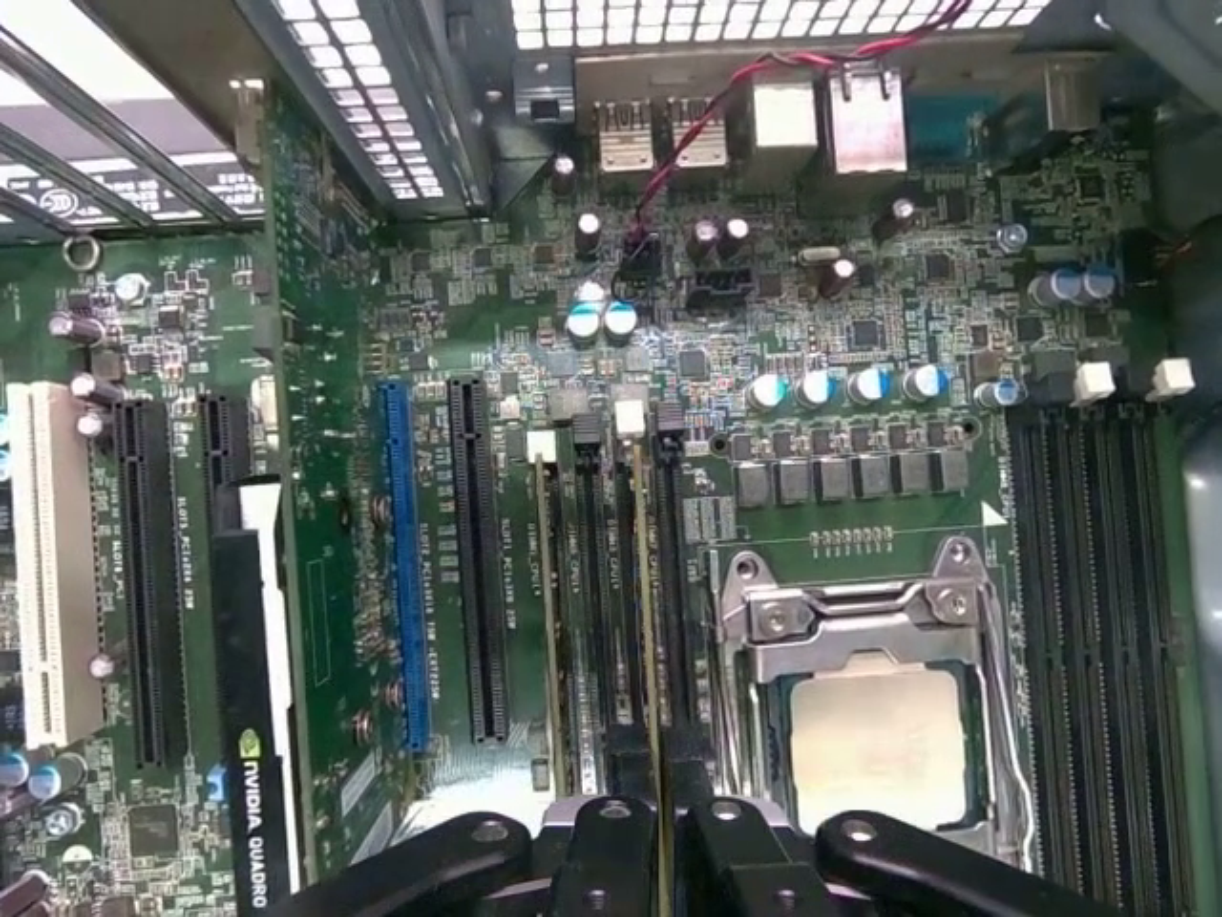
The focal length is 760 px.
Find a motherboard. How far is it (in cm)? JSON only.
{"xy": [346, 383], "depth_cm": 15.3}
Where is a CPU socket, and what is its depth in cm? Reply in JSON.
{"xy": [869, 709], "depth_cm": 18.8}
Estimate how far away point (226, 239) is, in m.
0.193
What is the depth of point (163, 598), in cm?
18.8
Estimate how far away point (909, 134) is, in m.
0.192
